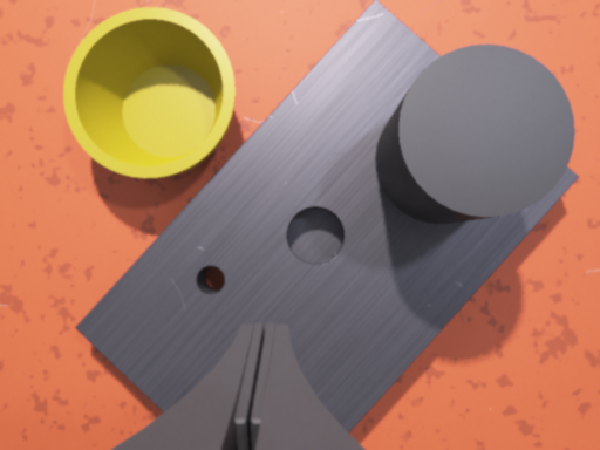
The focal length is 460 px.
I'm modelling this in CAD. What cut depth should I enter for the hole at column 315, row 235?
0.5 in
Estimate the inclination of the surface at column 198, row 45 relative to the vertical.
15 degrees
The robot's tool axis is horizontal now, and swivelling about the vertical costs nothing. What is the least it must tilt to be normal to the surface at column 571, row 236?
90 degrees
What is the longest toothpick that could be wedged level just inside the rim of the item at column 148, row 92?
2.4 in
